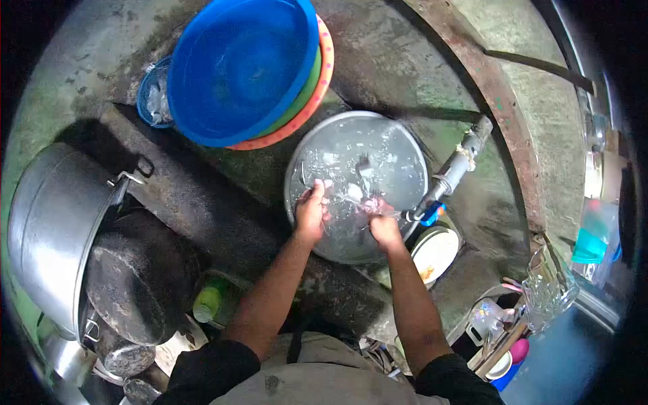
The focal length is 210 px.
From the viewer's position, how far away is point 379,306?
0.571 m

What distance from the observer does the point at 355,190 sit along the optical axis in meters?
0.486

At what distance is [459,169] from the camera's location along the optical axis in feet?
0.704

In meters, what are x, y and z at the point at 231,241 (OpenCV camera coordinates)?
(-0.188, 0.059, 0.417)

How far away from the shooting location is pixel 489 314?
0.541 meters

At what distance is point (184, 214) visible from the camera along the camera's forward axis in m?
0.367

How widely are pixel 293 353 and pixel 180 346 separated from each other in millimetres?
341

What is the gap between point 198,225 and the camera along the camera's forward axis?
0.381 m

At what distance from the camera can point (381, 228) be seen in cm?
43.7

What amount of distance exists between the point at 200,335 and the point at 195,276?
0.223 metres

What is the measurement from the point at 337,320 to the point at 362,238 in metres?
0.237

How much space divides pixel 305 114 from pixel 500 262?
0.916m

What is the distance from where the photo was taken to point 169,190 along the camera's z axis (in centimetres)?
34.8

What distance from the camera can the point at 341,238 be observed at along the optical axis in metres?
0.501

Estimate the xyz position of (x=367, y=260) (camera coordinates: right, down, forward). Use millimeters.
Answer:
(132, 125, 538)

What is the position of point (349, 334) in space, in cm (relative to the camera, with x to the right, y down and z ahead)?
(9.1, 35.6, 53.5)
